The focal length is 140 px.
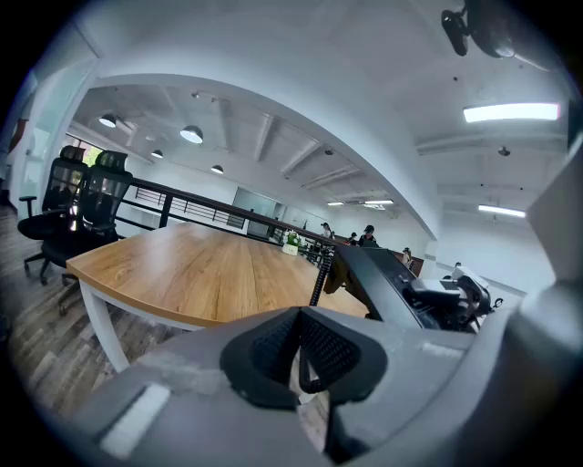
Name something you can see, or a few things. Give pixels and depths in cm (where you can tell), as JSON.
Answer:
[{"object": "telephone", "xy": [382, 284]}, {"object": "table", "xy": [200, 269], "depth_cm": 36.4}]

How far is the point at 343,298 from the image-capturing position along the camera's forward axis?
1.739 ft

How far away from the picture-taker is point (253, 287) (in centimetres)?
39.0

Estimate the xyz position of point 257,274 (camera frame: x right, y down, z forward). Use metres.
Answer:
(-0.136, 0.140, 0.496)

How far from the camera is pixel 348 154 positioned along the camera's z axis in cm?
164.3

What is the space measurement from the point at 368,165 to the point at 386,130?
2.746ft

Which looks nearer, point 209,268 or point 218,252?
point 209,268

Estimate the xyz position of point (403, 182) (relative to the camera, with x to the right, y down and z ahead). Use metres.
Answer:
(1.942, -0.957, 1.985)

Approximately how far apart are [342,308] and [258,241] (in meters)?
0.839

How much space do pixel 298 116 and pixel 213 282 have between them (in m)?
1.736

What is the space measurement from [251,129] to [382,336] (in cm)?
469.6

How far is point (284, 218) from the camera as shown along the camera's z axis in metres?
5.544

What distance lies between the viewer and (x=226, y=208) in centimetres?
114.5

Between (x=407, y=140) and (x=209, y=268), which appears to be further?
(x=407, y=140)

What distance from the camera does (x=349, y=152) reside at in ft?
5.230

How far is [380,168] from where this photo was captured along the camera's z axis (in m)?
1.724

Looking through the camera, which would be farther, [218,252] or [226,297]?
[218,252]

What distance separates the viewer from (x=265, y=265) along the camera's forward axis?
2.012 feet
